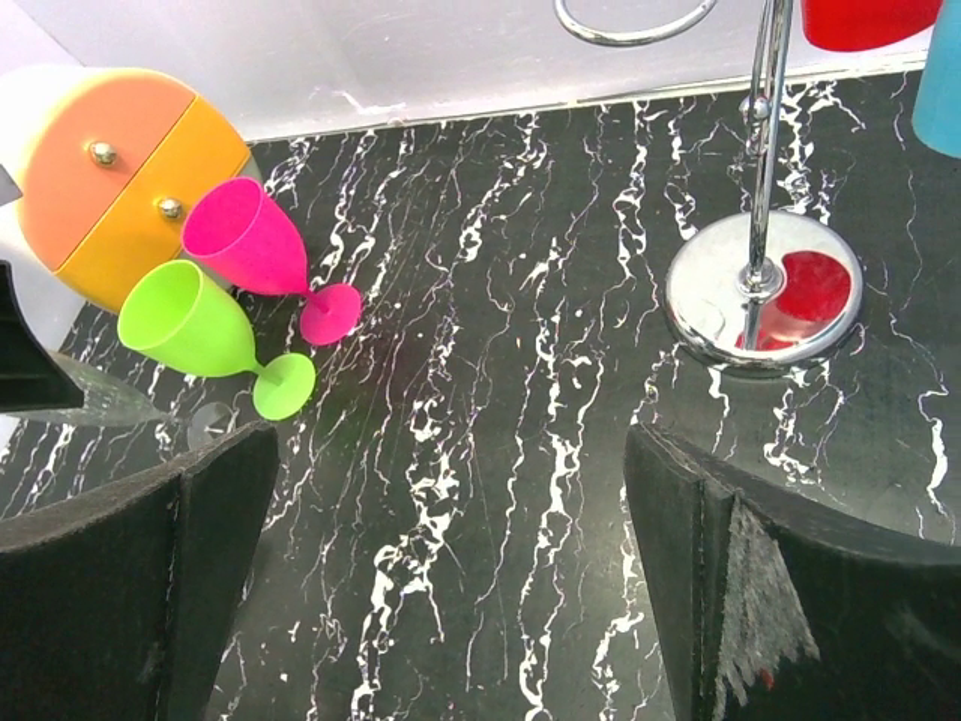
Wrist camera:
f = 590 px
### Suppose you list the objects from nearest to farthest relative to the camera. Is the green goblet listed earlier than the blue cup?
no

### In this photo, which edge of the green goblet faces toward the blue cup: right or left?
right

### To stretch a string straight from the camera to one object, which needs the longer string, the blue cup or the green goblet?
the green goblet

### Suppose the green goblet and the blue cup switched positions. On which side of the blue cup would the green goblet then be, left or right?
right

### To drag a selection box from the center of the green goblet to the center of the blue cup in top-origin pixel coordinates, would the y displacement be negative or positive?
negative

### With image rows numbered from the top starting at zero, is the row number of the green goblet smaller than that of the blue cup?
no

